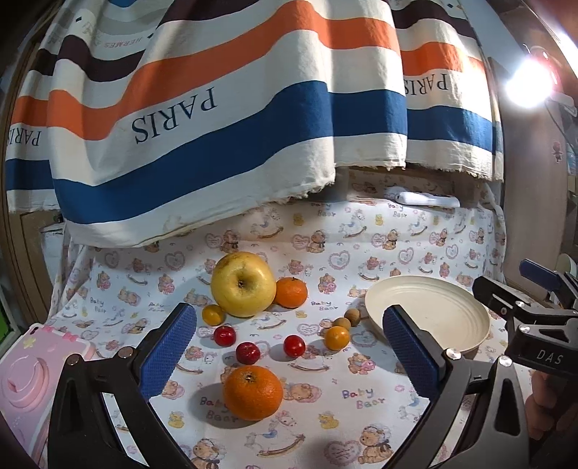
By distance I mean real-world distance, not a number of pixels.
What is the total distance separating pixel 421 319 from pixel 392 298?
0.204ft

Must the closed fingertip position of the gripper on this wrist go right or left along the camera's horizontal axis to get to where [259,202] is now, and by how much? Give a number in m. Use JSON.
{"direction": "left", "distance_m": 0.031}

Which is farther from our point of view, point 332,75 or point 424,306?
point 424,306

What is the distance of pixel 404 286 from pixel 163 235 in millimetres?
369

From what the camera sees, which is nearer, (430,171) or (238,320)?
(238,320)

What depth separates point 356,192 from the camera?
420 millimetres

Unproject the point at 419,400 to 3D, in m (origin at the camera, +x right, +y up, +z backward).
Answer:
(0.124, -0.150, -0.140)

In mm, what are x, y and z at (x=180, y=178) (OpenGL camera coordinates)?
(-132, 77, -242)

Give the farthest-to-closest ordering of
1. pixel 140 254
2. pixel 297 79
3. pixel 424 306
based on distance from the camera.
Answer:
pixel 140 254 > pixel 424 306 > pixel 297 79

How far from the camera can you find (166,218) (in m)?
0.244

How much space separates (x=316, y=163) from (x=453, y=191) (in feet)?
1.345

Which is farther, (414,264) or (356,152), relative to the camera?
(414,264)

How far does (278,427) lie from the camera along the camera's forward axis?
0.134m

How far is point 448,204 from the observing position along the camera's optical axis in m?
0.331

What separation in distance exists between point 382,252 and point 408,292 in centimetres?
8.3

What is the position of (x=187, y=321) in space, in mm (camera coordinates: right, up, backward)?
(-50, -40, -97)

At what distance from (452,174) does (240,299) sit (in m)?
0.513

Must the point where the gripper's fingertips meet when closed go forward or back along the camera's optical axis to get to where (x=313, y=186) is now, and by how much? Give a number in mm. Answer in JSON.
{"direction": "forward", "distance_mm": 76}

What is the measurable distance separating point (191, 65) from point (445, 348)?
1.603ft

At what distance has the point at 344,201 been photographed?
347 millimetres

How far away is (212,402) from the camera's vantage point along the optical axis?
0.155m

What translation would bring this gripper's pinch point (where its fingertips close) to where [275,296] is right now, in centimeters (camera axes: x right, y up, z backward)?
(-1.8, -4.2, -17.2)

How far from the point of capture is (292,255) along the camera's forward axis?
1.114 feet

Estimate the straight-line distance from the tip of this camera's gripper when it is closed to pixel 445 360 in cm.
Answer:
9.4

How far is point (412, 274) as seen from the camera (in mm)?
373

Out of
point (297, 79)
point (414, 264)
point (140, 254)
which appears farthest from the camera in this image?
point (414, 264)

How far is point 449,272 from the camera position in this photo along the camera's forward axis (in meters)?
0.375
